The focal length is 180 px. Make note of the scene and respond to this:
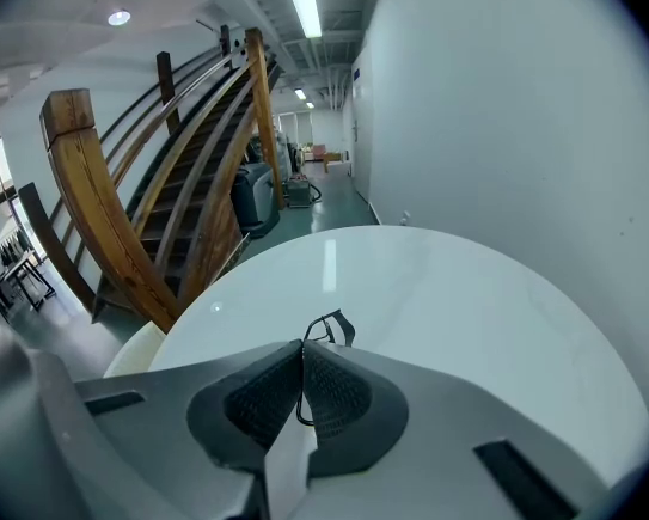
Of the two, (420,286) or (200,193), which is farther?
(200,193)

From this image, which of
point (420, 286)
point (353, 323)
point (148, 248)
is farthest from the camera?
point (148, 248)

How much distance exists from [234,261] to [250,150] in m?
1.60

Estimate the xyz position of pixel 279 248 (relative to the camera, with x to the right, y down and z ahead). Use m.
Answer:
(-0.076, -0.020, 0.293)

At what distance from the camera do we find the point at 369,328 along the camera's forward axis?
17.1 centimetres

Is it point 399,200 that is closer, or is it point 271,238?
point 399,200

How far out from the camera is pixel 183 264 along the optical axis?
981mm

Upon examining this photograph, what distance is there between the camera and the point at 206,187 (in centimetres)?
120.9

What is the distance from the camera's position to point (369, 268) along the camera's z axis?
0.24 meters

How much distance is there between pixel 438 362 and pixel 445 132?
85.9cm

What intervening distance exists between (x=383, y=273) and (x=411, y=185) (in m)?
1.00

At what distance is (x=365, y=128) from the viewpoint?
6.612 feet

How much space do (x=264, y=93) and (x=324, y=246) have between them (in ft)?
7.71

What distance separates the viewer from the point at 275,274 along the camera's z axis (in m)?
0.24

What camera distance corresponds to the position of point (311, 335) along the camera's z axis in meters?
0.16

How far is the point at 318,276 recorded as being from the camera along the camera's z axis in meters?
0.23

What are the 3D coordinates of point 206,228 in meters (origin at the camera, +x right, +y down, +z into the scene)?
(-0.829, -0.218, 1.102)

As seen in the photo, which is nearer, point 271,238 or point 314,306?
point 314,306

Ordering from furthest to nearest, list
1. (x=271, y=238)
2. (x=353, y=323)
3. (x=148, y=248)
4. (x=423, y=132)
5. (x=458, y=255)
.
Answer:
(x=271, y=238) > (x=148, y=248) > (x=423, y=132) > (x=458, y=255) > (x=353, y=323)

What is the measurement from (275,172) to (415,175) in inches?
69.23

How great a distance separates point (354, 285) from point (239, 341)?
14.3 cm

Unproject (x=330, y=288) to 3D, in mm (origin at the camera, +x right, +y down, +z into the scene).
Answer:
(7, 35, 216)

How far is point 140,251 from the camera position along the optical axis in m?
0.49
